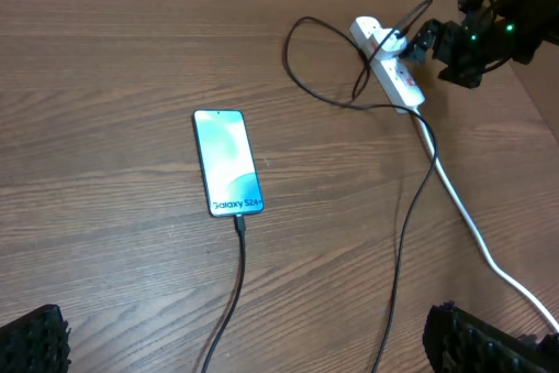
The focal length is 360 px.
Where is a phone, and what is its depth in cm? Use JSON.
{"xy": [233, 190], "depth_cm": 47.6}
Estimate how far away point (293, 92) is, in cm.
59.0
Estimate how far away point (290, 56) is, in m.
0.619
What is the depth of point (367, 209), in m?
0.550
